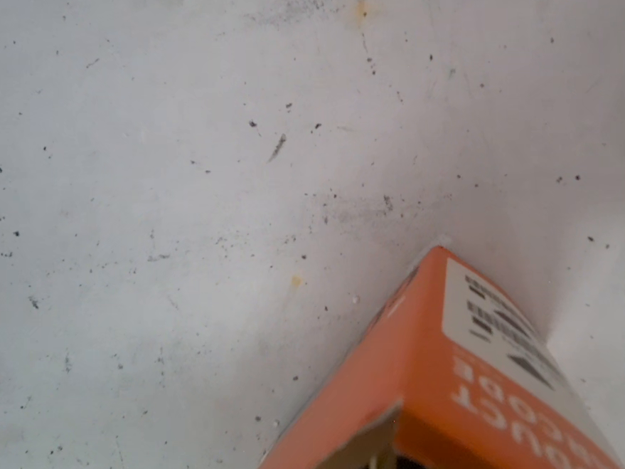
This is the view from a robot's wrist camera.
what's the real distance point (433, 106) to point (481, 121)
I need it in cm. It comes to 1.8 cm.
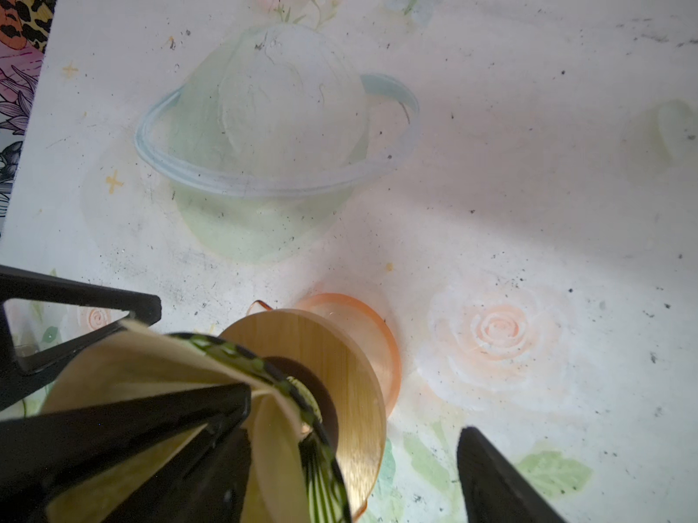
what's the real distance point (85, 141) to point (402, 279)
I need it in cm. It comes to 36.5 cm.
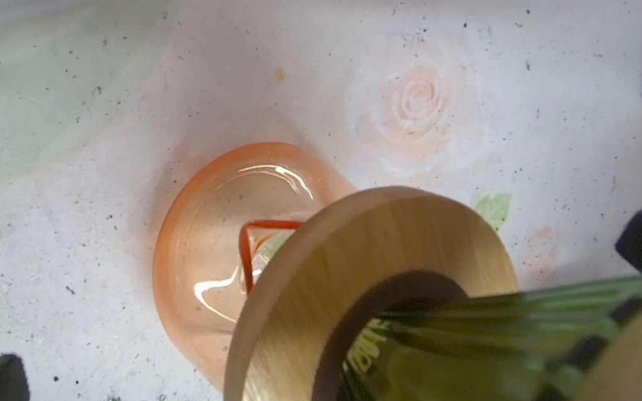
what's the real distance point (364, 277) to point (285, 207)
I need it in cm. It comes to 10.2 cm.
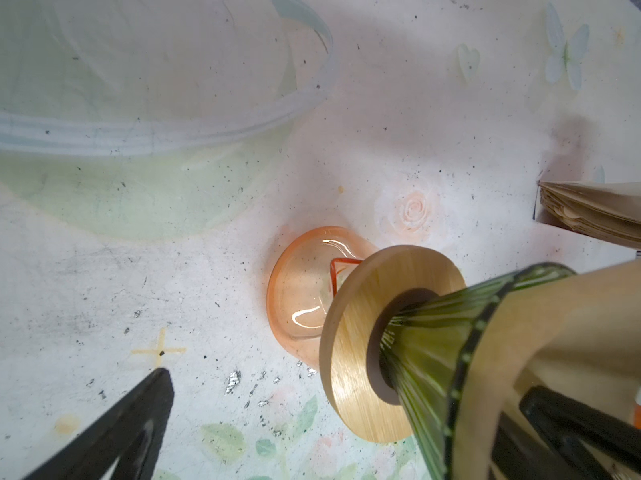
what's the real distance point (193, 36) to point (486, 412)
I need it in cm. It comes to 23.1 cm.
